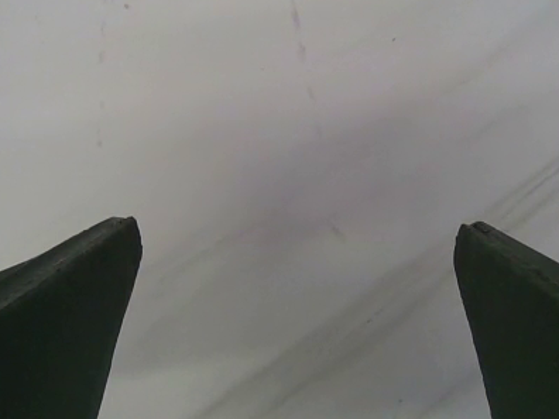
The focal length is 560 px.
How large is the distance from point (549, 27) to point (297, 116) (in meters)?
0.134

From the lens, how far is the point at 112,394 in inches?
7.64

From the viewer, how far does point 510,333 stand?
11.3 cm

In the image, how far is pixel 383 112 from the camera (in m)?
0.238

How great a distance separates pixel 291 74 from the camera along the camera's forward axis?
0.248m

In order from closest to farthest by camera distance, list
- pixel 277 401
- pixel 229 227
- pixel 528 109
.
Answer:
pixel 277 401 < pixel 229 227 < pixel 528 109

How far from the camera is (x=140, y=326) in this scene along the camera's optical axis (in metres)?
0.202

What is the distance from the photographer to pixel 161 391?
0.193 metres

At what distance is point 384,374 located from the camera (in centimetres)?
19.3

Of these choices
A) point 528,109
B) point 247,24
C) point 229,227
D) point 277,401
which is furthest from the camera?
point 247,24

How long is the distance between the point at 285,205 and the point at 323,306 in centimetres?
4.3

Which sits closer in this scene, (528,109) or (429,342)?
(429,342)

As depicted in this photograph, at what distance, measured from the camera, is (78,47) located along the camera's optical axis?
0.256 meters

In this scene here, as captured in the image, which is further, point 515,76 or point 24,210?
point 515,76

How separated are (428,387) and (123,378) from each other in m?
0.104

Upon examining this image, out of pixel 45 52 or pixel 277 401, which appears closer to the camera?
pixel 277 401

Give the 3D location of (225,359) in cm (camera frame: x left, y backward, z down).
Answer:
(1.8, -19.7, 5.1)

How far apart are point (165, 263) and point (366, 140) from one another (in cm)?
9.5

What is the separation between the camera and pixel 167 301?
0.675 feet

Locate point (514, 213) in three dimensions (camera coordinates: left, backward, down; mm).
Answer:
(-94, -217, 2)

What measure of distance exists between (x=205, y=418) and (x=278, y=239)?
67 millimetres

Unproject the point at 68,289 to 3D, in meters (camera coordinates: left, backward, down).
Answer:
(0.040, -0.109, 0.015)

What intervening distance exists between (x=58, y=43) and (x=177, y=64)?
58mm
